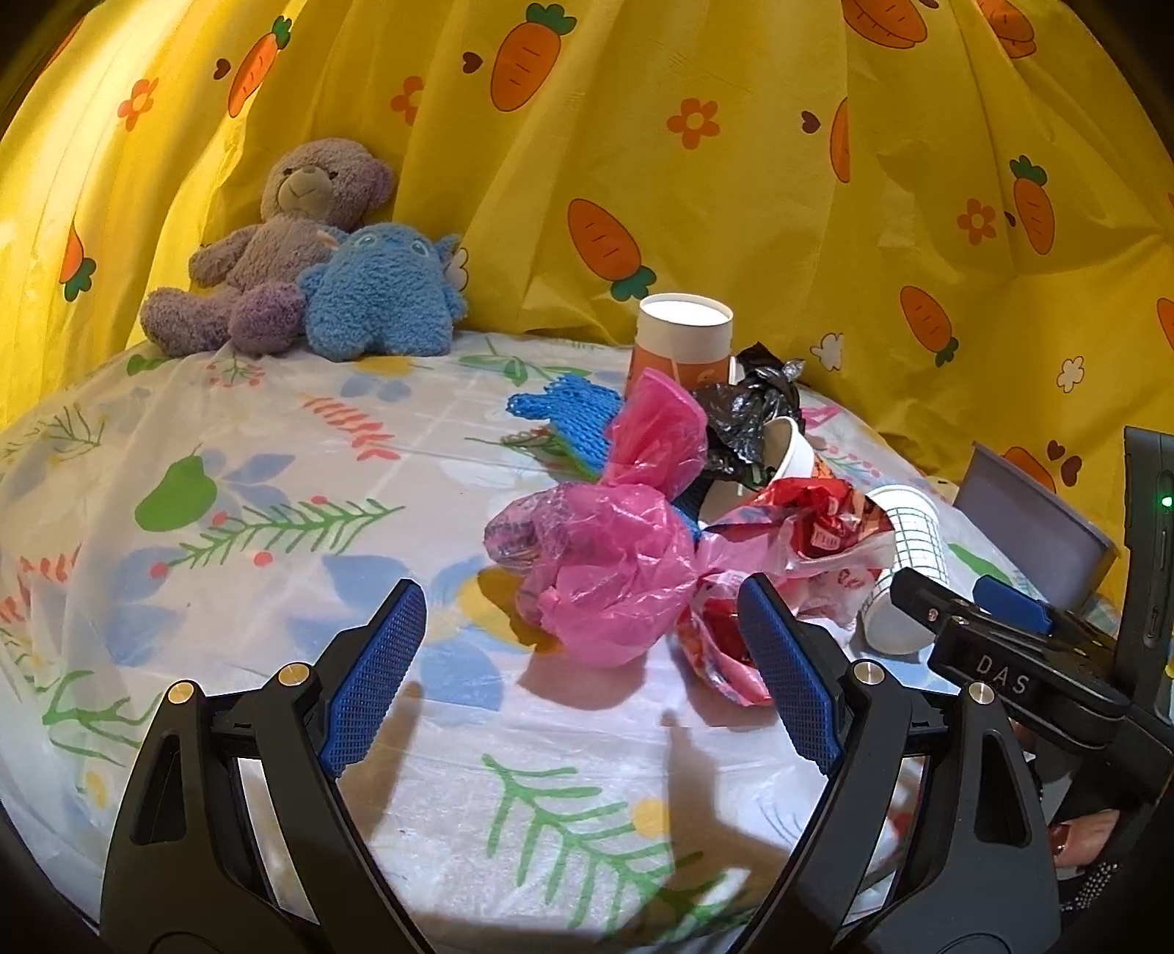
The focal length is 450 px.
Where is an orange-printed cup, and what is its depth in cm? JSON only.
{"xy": [682, 332], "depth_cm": 22.0}
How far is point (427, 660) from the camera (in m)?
0.146
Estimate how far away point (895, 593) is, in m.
0.157
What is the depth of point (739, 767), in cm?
12.3
